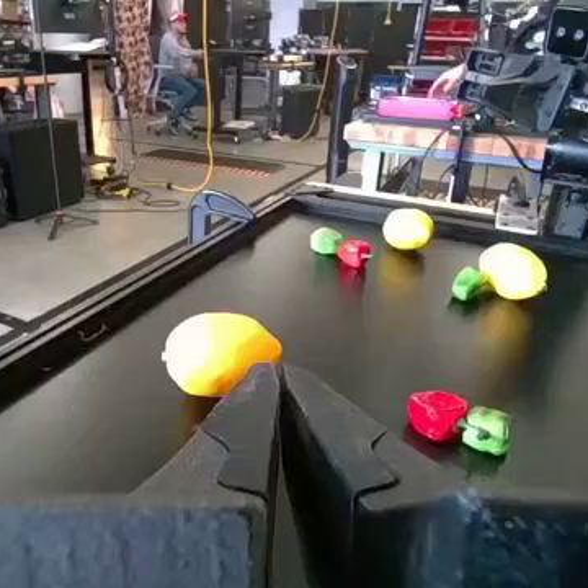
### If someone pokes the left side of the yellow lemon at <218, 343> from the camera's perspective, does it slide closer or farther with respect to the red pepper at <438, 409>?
closer

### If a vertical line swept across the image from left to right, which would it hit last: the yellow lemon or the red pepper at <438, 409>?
the red pepper

